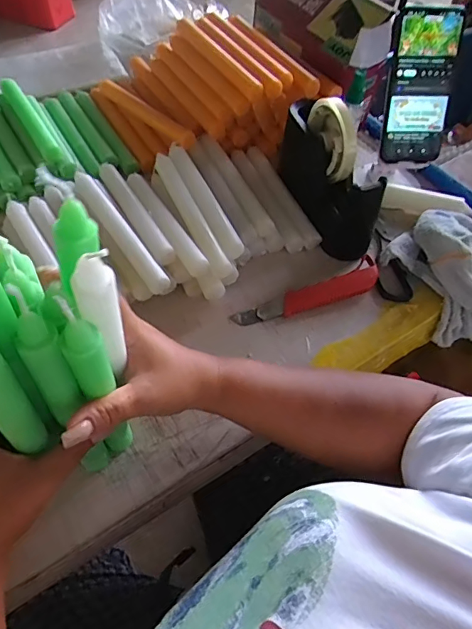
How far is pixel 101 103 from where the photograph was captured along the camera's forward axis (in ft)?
2.306

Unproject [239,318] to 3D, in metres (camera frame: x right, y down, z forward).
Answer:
(0.003, 0.004, 0.505)

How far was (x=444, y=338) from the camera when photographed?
538 mm

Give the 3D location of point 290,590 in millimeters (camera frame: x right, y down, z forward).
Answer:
(28, 143, 245)

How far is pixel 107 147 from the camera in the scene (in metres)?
0.643

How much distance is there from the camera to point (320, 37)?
64.9 centimetres

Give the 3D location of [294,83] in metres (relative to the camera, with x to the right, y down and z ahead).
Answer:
(0.076, -0.299, 0.600)

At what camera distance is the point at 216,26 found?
65.7 centimetres

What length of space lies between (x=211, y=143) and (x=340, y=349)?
0.331 metres

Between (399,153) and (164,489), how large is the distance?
469 millimetres

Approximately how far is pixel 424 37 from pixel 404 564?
53.5 cm

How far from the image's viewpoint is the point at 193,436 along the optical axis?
428 mm

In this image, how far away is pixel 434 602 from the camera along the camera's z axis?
0.204 meters

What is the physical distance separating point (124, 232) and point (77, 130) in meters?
0.265

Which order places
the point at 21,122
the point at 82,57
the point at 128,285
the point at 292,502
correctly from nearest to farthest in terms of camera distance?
the point at 292,502 < the point at 128,285 < the point at 21,122 < the point at 82,57

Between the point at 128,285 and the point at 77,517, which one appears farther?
the point at 128,285

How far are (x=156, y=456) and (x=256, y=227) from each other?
276 mm

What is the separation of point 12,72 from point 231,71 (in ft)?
1.350

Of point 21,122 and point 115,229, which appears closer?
point 115,229

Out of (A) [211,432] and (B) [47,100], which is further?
(B) [47,100]

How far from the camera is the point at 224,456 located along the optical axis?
0.435m

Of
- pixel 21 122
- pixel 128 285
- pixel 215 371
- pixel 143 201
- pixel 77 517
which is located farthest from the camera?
pixel 21 122

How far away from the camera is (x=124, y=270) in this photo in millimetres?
487
